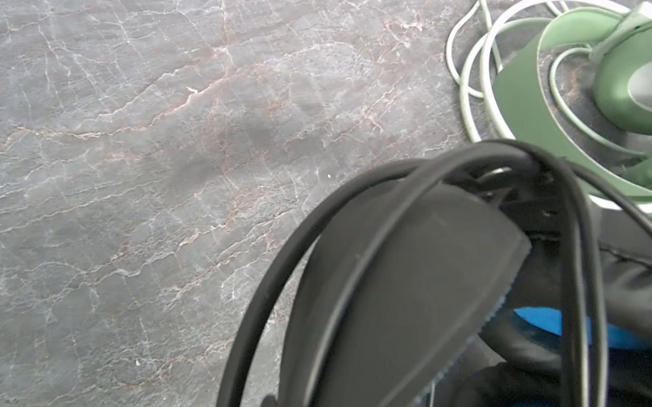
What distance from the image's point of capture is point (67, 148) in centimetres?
19.3

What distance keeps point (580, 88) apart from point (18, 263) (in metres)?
0.463

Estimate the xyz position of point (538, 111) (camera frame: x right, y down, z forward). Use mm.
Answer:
(146, -60, 263)

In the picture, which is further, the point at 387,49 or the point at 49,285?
the point at 387,49

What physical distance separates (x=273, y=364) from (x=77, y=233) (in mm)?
127

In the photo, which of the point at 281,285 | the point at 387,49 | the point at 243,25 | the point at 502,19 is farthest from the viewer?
the point at 502,19

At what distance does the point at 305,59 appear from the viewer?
270mm

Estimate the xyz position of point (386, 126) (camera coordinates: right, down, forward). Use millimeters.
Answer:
(44, -54, 274)

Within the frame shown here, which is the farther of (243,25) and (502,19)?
(502,19)

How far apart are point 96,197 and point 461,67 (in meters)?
0.301

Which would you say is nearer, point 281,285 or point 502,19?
point 281,285

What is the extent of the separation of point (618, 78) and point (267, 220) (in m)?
0.324

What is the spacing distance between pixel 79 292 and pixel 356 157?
18.7 centimetres

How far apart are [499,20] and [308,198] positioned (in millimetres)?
235

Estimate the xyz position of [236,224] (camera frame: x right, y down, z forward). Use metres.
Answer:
(-0.055, 0.012, 0.212)

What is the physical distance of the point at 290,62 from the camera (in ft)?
0.869

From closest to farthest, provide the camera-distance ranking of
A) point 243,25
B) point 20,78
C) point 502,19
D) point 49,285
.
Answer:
point 49,285 < point 20,78 < point 243,25 < point 502,19

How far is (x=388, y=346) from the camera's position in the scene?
0.072 metres

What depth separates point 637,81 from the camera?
0.328 metres

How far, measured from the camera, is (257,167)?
9.00 inches

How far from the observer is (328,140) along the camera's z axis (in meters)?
0.253

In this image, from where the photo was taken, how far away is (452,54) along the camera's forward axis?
324 mm

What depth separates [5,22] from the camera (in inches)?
8.07
